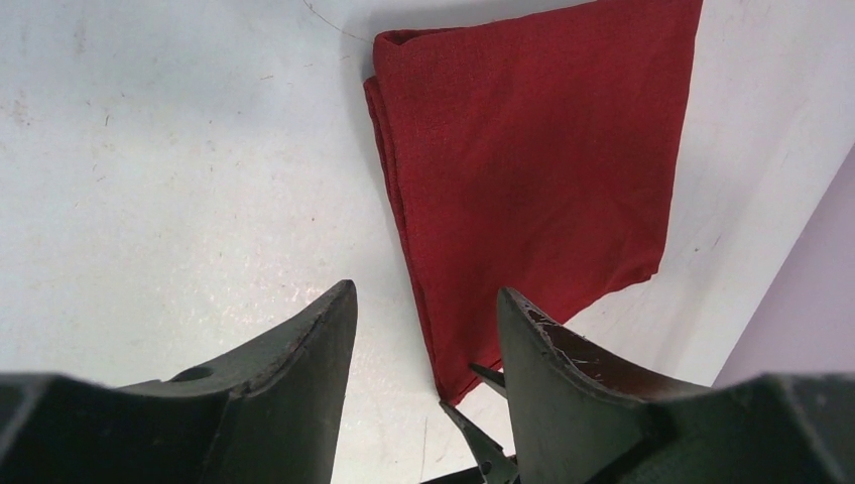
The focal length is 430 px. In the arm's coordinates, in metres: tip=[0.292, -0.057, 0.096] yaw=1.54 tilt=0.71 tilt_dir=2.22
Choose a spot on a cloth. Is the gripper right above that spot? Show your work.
Cloth: at (526, 108)
Going straight down, the gripper lands at: (328, 214)
Offset right in the image ~ 0.117 m
Offset up in the image ~ 0.042 m
Image right, in the arm's axes = (cos(yaw), sin(yaw)) = (cos(1.54), sin(1.54)) = (0.031, 1.000)
Image up, in the arm's axes = (-sin(yaw), cos(yaw)) = (-1.000, 0.031)
Move = offset right * image right + offset up * image up = 0.117 * (0.031, 1.000) + 0.042 * (-1.000, 0.031) = (-0.038, 0.118) m
Target = tip + move = (0.292, -0.057) + (-0.038, 0.118) = (0.254, 0.061) m
Length of the move = sqrt((-0.038)**2 + 0.118**2) = 0.124 m
Lined up (within 0.02 m)? 0.124 >= 0.02, so no
